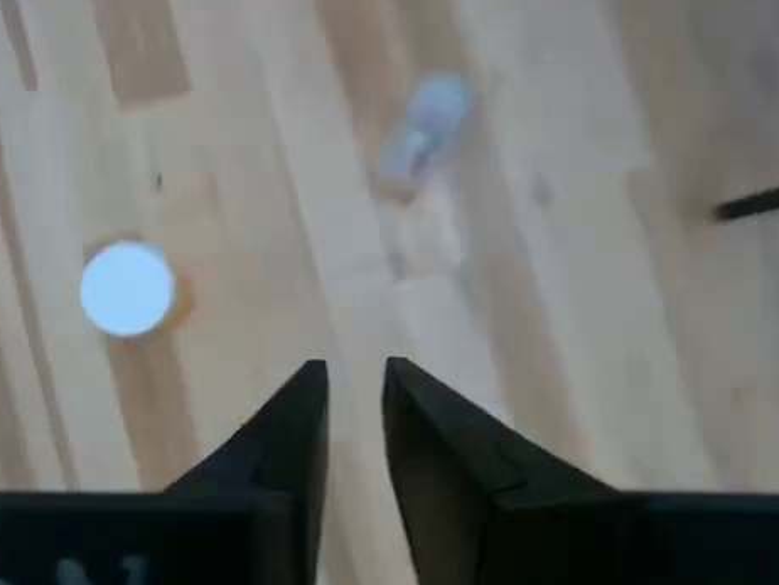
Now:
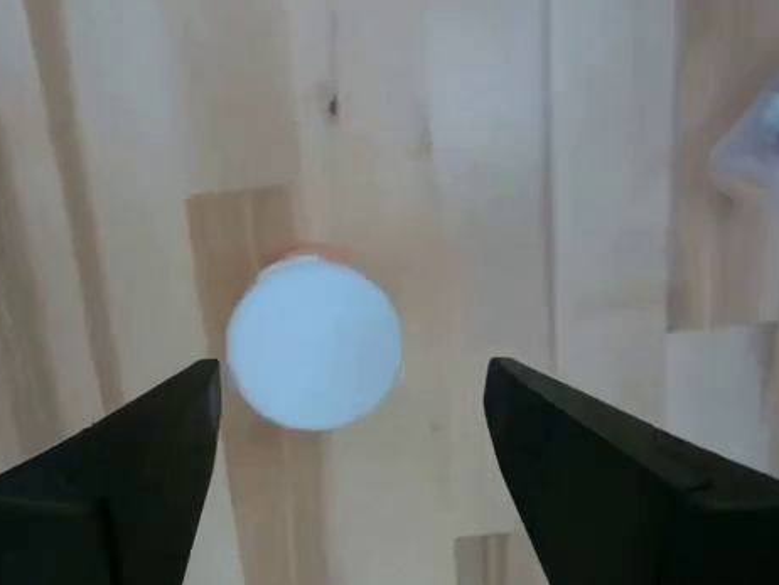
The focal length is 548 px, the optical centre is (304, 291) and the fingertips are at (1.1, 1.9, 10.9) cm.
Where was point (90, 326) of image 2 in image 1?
[30, 342]
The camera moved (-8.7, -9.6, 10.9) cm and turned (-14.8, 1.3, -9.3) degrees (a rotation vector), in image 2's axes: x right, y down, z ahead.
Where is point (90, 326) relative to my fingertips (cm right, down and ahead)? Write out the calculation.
Match in image 1: (30, 342)
Lens distortion: small
Corrected for the turn = (30, 342) rotated by (14.8, -1.3, 9.3) degrees = (15, 152)
Parallax in y = 152 - 326 = -174 px
Pixels from centre = 152 - 291 = -139 px
Depth = (focal length * move down - pixels from centre * move ahead) / parallax = (548 * (-9.6) - (-139) * 10.9) / (-174) = (-5260.8 - (-1515.1)) / (-174) = -3745.7 / (-174) = 21.5 cm
Right of the camera = (x - centre x) * depth / focal length = (90 - 304) * 21.5 / 548 = -8.4 cm
Down from the camera = (y - centre y) * depth / focal length = (326 - 291) * 21.5 / 548 = 1.4 cm
From the fingertips = (right, down, depth) - fingertips = (-8.4, 1.4, 21.5) - (1.1, 1.9, 10.9) = (-9.5, -0.5, 10.6) cm
Between the fingers? no
